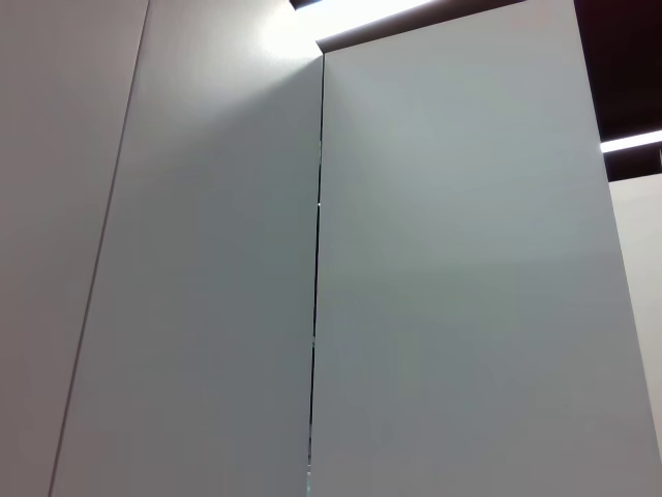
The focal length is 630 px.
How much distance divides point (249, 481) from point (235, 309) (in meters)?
0.186

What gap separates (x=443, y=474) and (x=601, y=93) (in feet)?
9.035

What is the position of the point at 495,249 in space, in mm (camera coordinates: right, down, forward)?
(230, -4, 846)

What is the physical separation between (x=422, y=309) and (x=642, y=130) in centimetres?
288.4

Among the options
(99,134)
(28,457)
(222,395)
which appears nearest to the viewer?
(28,457)

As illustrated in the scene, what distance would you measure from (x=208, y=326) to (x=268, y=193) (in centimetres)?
24.9

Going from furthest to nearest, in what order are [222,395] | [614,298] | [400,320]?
[400,320]
[614,298]
[222,395]

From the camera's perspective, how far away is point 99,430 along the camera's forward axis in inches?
19.61

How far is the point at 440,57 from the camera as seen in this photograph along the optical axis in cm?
103.2

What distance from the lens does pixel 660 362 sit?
2.393 metres

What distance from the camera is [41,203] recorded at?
18.99 inches

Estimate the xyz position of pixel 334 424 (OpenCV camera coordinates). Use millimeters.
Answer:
(14, 221, 811)

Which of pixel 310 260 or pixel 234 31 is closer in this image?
pixel 234 31

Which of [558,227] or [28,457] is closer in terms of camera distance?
[28,457]

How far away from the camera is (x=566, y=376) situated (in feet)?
2.421

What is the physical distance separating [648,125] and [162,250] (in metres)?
3.190

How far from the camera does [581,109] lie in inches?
34.89

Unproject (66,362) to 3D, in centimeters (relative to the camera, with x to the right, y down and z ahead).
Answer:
(-19.4, 8.4, 48.0)

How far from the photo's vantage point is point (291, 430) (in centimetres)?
78.0

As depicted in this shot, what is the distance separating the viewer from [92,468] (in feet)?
1.588

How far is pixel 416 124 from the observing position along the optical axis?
0.992 metres

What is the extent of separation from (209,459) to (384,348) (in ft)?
1.006

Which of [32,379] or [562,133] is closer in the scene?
[32,379]
